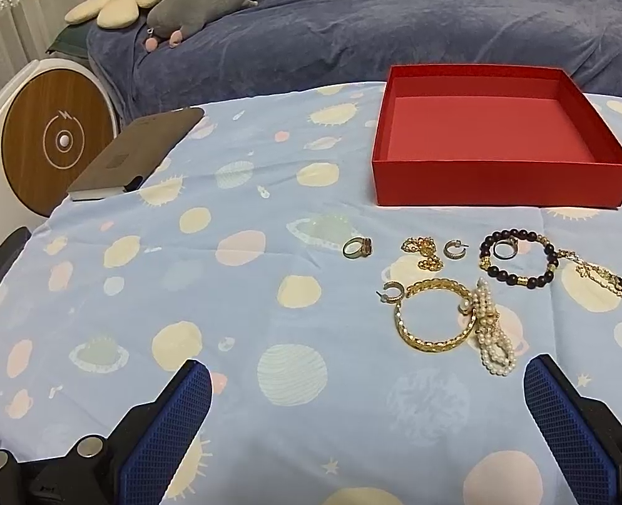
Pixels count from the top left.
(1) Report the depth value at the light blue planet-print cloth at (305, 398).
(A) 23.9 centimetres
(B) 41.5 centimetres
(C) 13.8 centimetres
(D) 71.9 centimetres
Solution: A
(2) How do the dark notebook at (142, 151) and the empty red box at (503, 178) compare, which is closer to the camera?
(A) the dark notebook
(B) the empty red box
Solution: B
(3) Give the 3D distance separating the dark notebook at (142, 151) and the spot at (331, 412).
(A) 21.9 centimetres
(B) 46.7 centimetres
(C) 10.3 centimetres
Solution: B
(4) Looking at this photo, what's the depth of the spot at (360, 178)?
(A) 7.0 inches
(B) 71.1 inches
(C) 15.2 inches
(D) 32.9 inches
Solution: C
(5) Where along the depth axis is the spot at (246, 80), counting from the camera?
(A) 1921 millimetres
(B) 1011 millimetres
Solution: B
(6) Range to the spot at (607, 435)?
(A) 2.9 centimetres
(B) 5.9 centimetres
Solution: B
